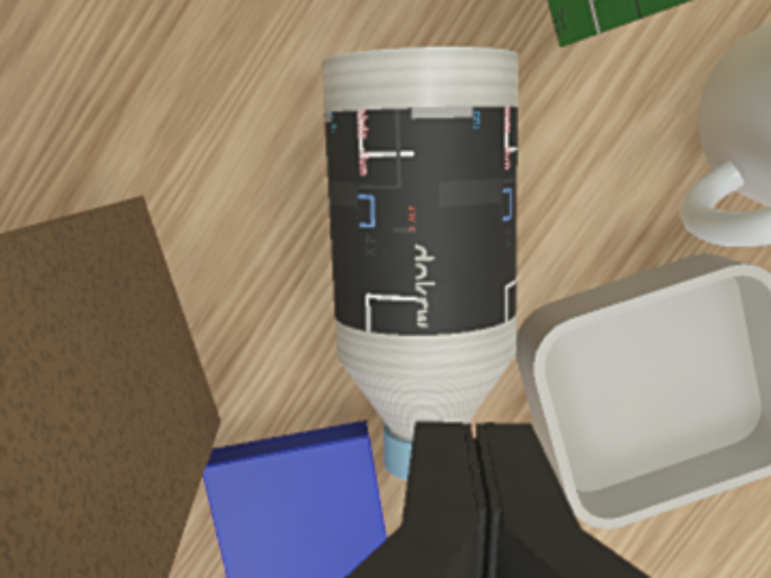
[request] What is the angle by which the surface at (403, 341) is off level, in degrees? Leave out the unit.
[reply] 21
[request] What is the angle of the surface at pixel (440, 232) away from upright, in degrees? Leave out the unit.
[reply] 89
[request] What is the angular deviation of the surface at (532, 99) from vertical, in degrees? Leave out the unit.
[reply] 90
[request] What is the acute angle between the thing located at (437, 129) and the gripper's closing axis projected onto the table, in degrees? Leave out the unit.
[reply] 87
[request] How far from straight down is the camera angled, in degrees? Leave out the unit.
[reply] 13
